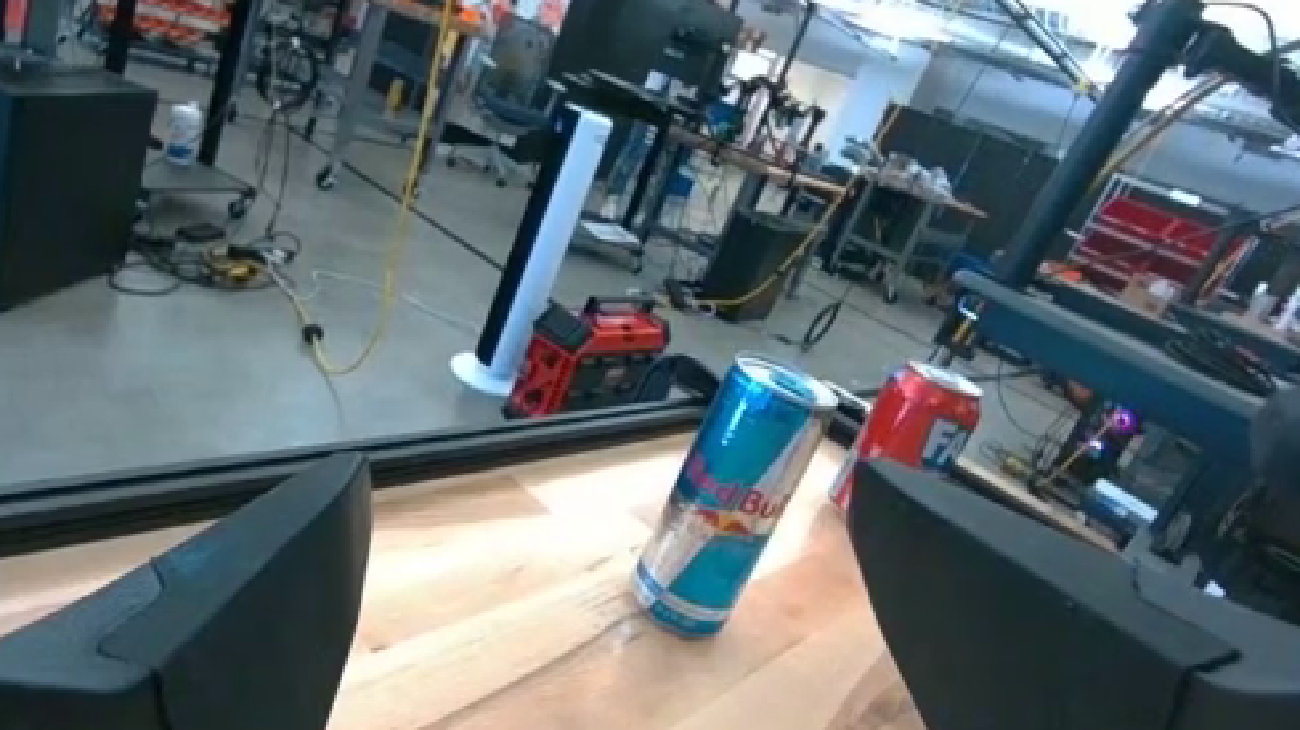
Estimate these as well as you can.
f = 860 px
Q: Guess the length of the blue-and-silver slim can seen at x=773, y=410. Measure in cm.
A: 13.9
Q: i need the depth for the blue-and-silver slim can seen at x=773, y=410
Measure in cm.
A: 37.9
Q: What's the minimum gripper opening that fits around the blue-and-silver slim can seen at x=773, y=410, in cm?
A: 4.8
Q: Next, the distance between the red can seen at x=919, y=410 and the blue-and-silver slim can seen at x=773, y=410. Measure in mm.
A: 185
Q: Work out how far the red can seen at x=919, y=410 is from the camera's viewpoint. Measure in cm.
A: 51.4
